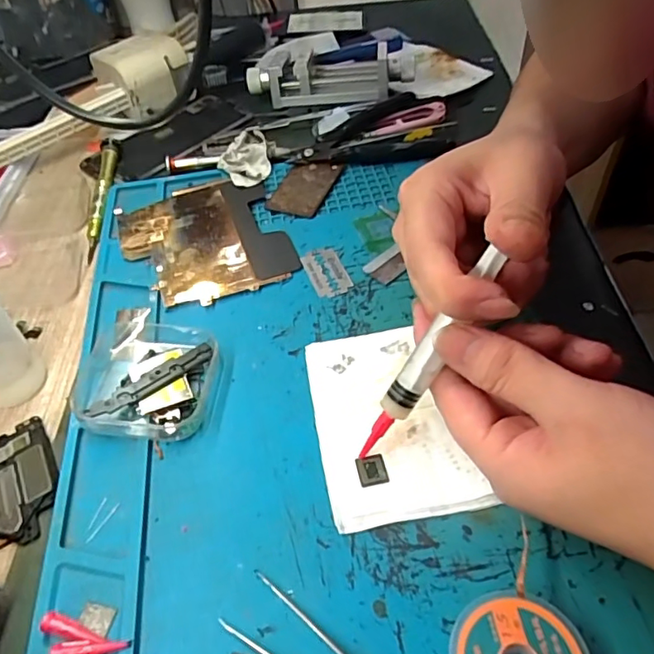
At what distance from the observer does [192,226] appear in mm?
371

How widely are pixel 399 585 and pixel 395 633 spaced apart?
1.7cm

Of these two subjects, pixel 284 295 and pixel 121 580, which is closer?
pixel 121 580

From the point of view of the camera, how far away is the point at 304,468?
25.4 centimetres

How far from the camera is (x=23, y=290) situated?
0.352 metres

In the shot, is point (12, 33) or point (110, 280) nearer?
point (110, 280)

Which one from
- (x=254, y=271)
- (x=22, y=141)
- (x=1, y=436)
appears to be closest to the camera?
(x=1, y=436)

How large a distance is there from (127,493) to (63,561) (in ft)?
0.119

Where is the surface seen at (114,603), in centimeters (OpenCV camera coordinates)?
(-8.4, 10.9, 21.9)

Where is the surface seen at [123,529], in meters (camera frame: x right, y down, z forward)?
(-0.088, 0.088, 0.240)

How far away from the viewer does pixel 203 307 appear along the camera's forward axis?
32.3cm

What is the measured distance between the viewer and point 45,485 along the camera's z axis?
10.08 inches

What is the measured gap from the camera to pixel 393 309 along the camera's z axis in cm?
31.2

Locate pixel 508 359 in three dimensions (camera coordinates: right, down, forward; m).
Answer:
(0.068, 0.012, 0.206)

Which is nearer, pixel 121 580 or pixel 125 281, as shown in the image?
pixel 121 580

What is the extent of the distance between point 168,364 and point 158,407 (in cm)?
2.5

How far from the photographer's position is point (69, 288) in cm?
35.2

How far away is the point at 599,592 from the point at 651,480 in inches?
2.63

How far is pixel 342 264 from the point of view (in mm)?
340

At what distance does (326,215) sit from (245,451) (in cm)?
18.0

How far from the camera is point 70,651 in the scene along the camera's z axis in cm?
20.3

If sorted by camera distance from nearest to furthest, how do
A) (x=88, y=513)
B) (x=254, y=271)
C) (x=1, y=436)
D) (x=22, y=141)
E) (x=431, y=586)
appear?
1. (x=431, y=586)
2. (x=88, y=513)
3. (x=1, y=436)
4. (x=254, y=271)
5. (x=22, y=141)
